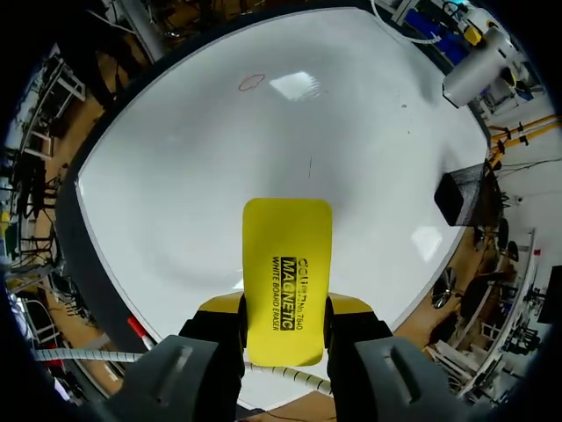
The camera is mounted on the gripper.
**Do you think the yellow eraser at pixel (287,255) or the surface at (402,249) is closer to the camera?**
the yellow eraser at pixel (287,255)

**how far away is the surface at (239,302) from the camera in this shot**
about 8.3 centimeters

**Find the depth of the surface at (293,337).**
about 8.5 centimeters

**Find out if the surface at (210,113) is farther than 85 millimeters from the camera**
yes

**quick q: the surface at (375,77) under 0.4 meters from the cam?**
yes

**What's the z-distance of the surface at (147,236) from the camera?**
about 19.6 centimeters

